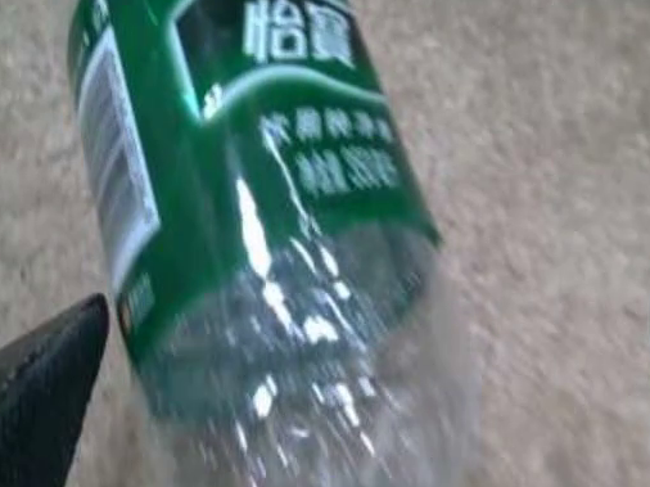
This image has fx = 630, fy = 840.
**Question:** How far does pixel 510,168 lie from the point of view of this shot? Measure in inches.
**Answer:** 7.4 inches

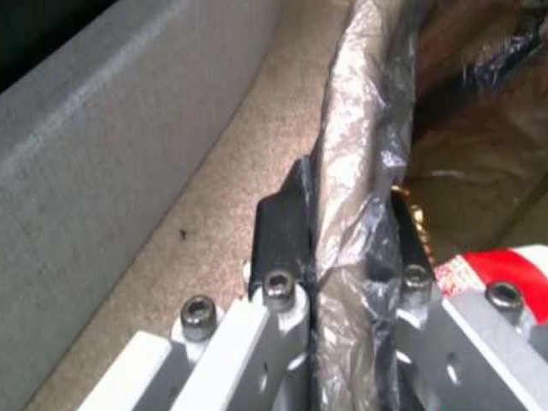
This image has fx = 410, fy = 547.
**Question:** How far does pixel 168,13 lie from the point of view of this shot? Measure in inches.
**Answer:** 16.7 inches

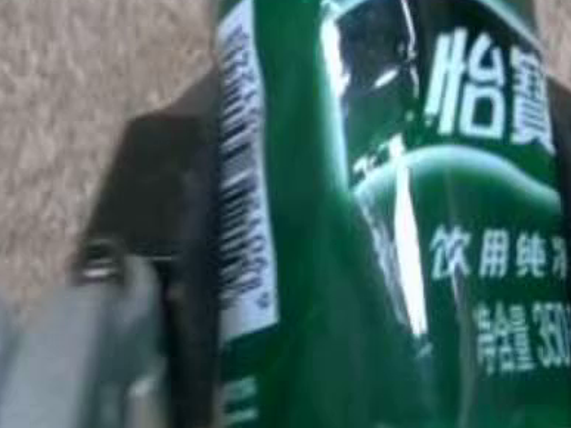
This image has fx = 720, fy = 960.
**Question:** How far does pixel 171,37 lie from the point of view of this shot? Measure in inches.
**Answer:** 5.9 inches

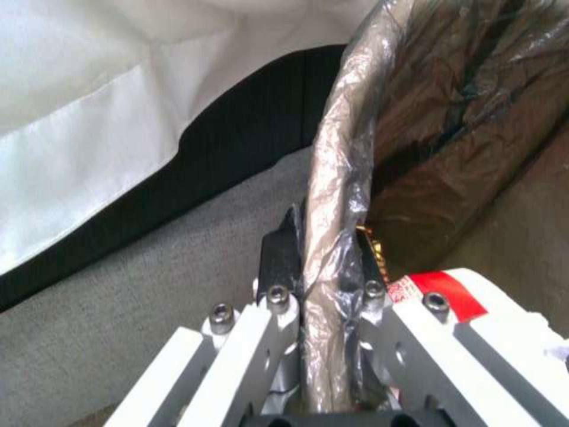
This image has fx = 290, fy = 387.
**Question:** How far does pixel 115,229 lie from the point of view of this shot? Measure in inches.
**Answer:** 8.2 inches

